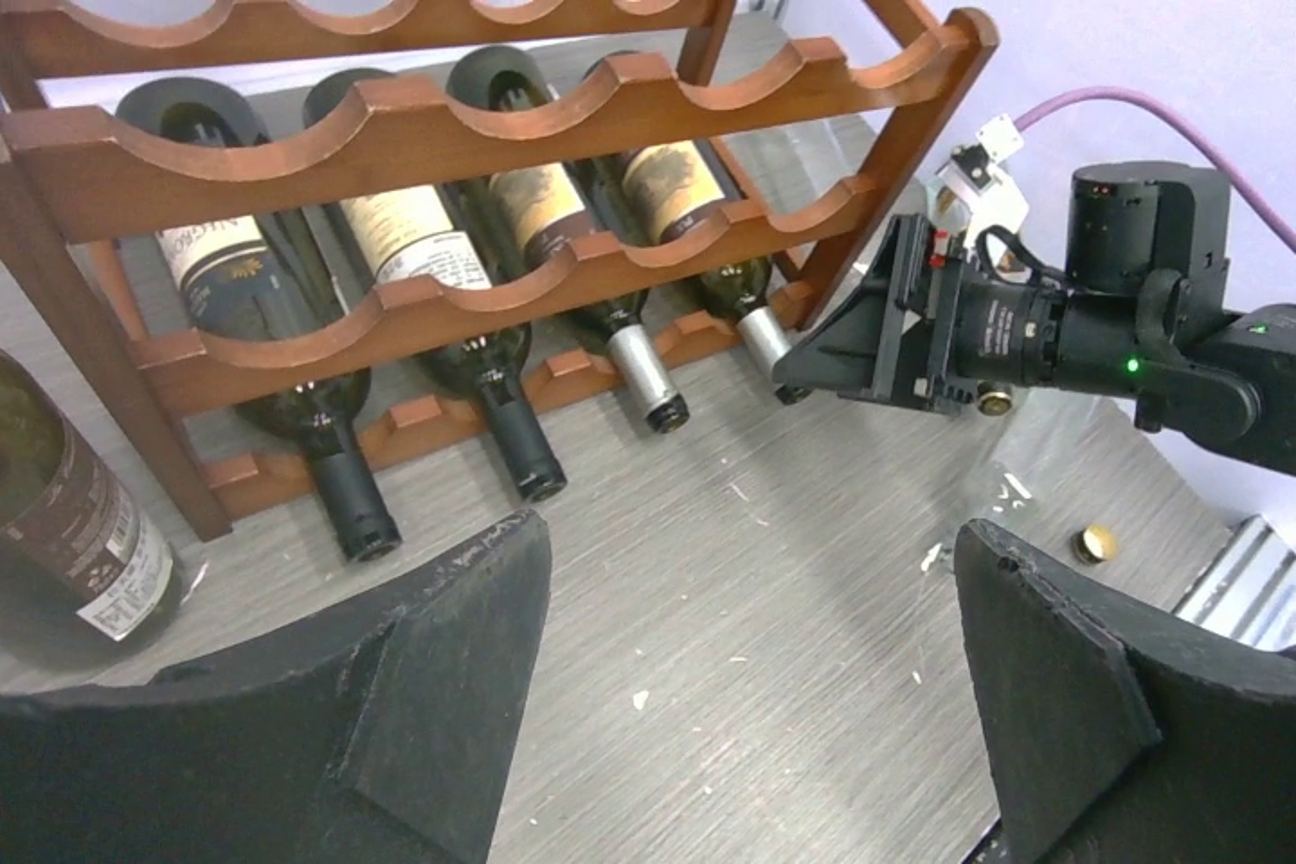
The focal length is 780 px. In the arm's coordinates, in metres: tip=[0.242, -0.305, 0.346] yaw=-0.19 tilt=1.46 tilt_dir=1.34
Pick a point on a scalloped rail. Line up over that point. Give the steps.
Scalloped rail: pixel (405, 135)
Where the gripper would land: (548, 792)
Gap right in the picture: about -0.104 m
Gap up in the picture: about 0.170 m
Picture right, in the arm's axes = (cos(yaw), sin(yaw)) = (cos(-0.19), sin(-0.19)) = (0.982, -0.189)
Picture up, in the arm's axes = (-sin(yaw), cos(yaw)) = (0.189, 0.982)
Move = gap right * picture right + gap up * picture up = -0.104 * (0.982, -0.189) + 0.170 * (0.189, 0.982) = (-0.070, 0.187) m
New position = tip + move = (0.242, -0.305) + (-0.070, 0.187) = (0.172, -0.118) m
Length of the move = sqrt((-0.070)^2 + 0.187^2) = 0.200 m
Lined up to begin with (within 0.02 m)? 0.200 >= 0.02, so no
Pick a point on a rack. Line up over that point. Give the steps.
Rack: pixel (103, 184)
Where the gripper would land: (548, 792)
Gap right in the picture: about -0.177 m
Gap up in the picture: about 0.121 m
Picture right, in the arm's axes = (cos(yaw), sin(yaw)) = (cos(-0.19), sin(-0.19)) = (0.982, -0.189)
Picture up, in the arm's axes = (-sin(yaw), cos(yaw)) = (0.189, 0.982)
Move = gap right * picture right + gap up * picture up = -0.177 * (0.982, -0.189) + 0.121 * (0.189, 0.982) = (-0.151, 0.152) m
New position = tip + move = (0.242, -0.305) + (-0.151, 0.152) = (0.091, -0.153) m
Length of the move = sqrt((-0.151)^2 + 0.152^2) = 0.214 m
Lined up to begin with (within 0.02 m)? 0.214 >= 0.02, so no
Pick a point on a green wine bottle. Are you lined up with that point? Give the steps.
Green wine bottle: pixel (548, 207)
Where the gripper would land: (548, 792)
Gap right in the picture: about -0.060 m
Gap up in the picture: about 0.327 m
Picture right, in the arm's axes = (cos(yaw), sin(yaw)) = (cos(-0.19), sin(-0.19)) = (0.982, -0.189)
Picture up, in the arm's axes = (-sin(yaw), cos(yaw)) = (0.189, 0.982)
Move = gap right * picture right + gap up * picture up = -0.060 * (0.982, -0.189) + 0.327 * (0.189, 0.982) = (0.003, 0.332) m
New position = tip + move = (0.242, -0.305) + (0.003, 0.332) = (0.245, 0.027) m
Length of the move = sqrt(0.003^2 + 0.332^2) = 0.332 m
Lined up (within 0.02 m)? 0.332 >= 0.02, so no
